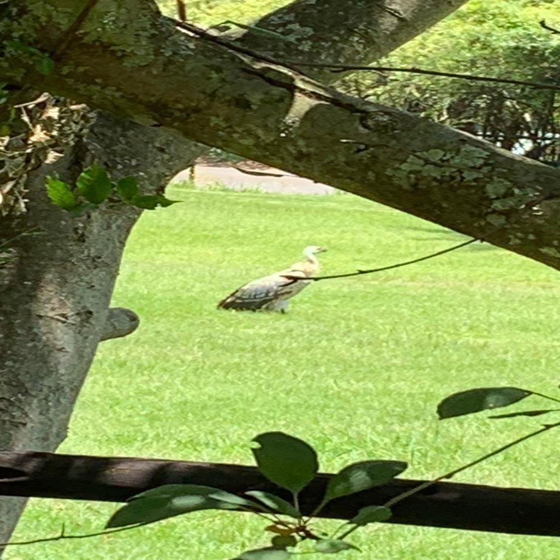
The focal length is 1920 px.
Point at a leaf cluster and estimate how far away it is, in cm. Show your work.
Location: (270, 507)
Edge pixels: (107, 523), (406, 467)
Apparent span = sqrt((406 - 107)^2 + (523 - 467)^2) = 304 px
Actual span: about 21.7 cm
Depth = focal length * actual span / apparent span = 1920 * 21.7 / 304 = 137.1 cm
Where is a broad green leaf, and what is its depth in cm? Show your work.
Location: (164, 509)
Edge pixels: (110, 518), (236, 505)
Apparent span = sqrt((236 - 110)^2 + (518 - 505)^2) = 127 px
Actual span: about 8.9 cm
Depth = focal length * actual span / apparent span = 1920 * 8.9 / 127 = 134.6 cm
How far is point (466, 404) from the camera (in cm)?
145.9
